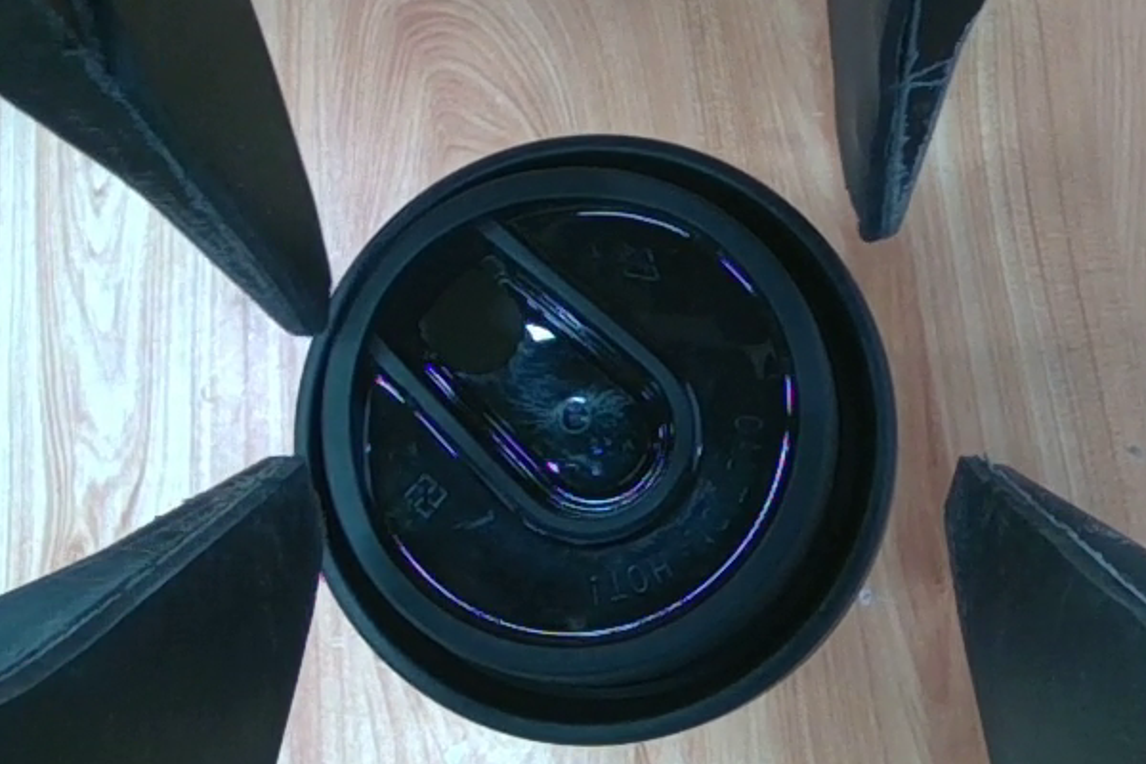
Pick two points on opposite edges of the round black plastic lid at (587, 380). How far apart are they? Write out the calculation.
True span: about 8.3 cm
Opposite edges: (537, 143), (662, 732)
Span in the image = sqrt((662 - 537)^2 + (732 - 143)^2) = 602 px
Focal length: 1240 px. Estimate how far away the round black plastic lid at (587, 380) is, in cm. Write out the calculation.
Distance from the camera = focal length * true span / span in the image = 1240 * 8.3 / 602 = 17.1 cm
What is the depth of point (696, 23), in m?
0.295
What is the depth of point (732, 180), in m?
0.174
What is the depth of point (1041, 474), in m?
0.263
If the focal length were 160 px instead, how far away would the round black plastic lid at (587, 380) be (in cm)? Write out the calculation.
Distance from the camera = focal length * true span / span in the image = 160 * 8.3 / 602 = 2.2 cm
